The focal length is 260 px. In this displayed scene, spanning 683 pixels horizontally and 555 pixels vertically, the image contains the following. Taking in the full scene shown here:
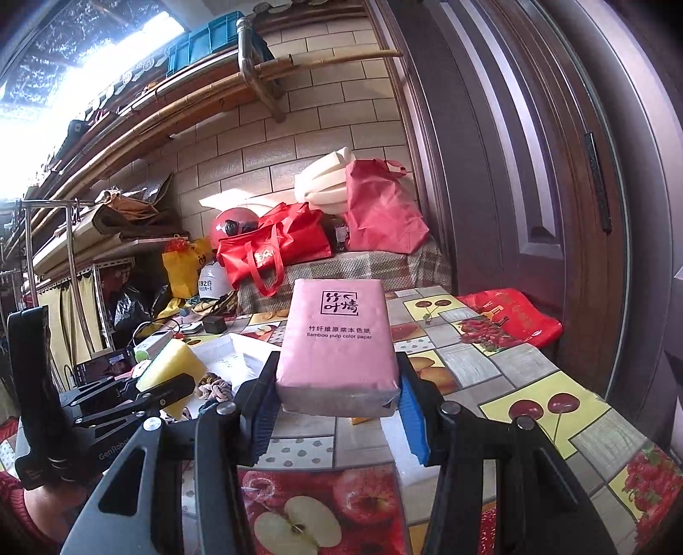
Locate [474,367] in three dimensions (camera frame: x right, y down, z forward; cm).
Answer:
(18.1, 10.4, 30.7)

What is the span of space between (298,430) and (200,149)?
4.751ft

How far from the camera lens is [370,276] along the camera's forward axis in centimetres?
84.0

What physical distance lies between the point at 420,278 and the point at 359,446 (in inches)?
25.42

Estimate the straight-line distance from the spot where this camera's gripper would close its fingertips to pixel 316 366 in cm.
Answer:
3.3

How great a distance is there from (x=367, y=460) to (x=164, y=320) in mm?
1162

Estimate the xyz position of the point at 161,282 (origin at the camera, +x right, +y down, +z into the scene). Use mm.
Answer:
(-844, -33, 1053)

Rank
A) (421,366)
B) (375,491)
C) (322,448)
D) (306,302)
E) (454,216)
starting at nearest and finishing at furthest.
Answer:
(306,302) < (375,491) < (322,448) < (421,366) < (454,216)

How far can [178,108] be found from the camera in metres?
0.72

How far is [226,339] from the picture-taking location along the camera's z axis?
1.667ft

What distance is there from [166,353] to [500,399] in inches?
13.26

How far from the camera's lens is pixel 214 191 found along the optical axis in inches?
46.48

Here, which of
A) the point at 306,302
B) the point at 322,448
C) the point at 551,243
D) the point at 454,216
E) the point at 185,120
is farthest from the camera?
the point at 185,120

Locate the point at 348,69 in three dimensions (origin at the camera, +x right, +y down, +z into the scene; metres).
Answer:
(0.052, -1.144, 1.012)

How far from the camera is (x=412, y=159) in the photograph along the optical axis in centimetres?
94.4

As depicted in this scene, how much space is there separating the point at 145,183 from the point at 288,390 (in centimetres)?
167.0

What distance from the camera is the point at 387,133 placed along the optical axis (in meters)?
1.08

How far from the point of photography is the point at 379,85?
102.4 centimetres

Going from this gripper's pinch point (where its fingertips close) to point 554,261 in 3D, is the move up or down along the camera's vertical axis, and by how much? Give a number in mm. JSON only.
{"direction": "up", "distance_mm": 108}

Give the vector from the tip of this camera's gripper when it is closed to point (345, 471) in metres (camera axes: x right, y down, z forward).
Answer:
(0.005, 0.127, 0.067)

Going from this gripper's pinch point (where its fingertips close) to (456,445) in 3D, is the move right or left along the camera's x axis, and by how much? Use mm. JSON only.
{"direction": "right", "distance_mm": 30}

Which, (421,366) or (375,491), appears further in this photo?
(421,366)

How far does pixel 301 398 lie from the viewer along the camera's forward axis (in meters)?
0.10

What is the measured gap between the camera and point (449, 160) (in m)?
0.74

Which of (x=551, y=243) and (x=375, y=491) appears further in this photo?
(x=551, y=243)

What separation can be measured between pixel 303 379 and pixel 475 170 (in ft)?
2.97
